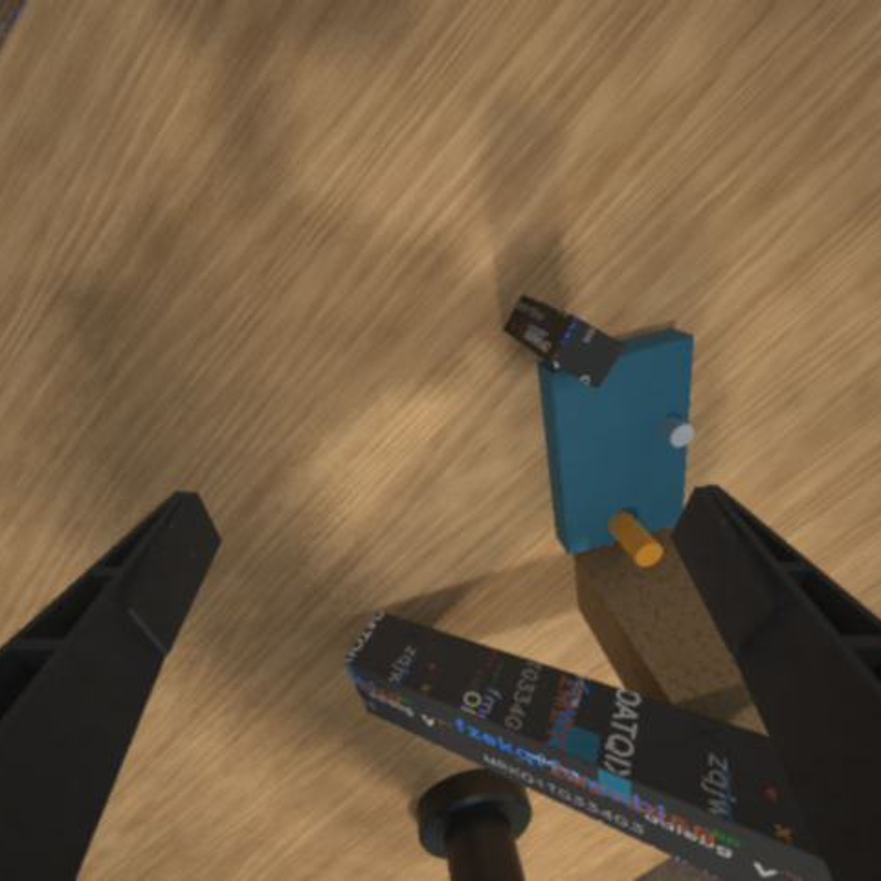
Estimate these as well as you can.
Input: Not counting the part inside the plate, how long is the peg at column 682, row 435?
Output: 0.4 inches
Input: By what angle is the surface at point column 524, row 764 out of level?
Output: 38 degrees
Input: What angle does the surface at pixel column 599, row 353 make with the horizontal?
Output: 0 degrees
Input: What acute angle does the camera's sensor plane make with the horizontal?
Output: 28 degrees
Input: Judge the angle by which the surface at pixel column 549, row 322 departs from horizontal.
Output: 90 degrees
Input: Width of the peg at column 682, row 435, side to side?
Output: 0.4 inches
